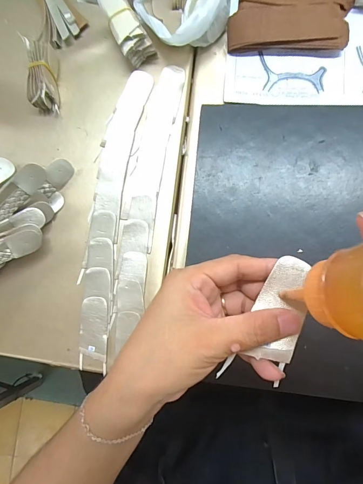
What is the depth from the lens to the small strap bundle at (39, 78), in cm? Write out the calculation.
Edge pixels: (37, 39), (47, 114)
Real size across the view: about 9.4 cm
Size in pixels = sqrt((47 - 37)^2 + (114 - 39)^2) = 76 px
Focal length: about 300 px
Distance from the camera = focal length * real size / size in pixels = 300 * 9.4 / 76 = 37.1 cm
